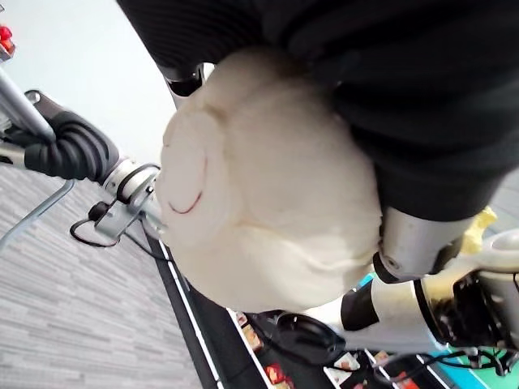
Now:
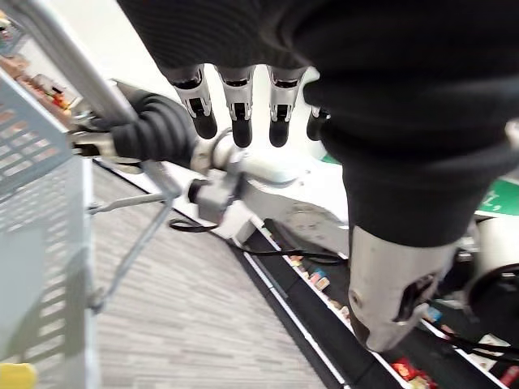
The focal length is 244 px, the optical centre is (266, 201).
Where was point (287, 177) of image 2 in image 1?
moved
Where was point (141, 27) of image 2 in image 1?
on the gripper
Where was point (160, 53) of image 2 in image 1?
on the gripper
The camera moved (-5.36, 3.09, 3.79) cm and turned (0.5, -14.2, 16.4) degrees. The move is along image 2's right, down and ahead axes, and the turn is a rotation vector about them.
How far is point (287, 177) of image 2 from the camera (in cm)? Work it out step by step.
In image 1: it moved, so can't triangulate
Depth ≈ 25.8 cm
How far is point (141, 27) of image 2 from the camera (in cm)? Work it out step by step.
In image 1: it moves with the camera, so can't triangulate
Depth ≈ 7.0 cm
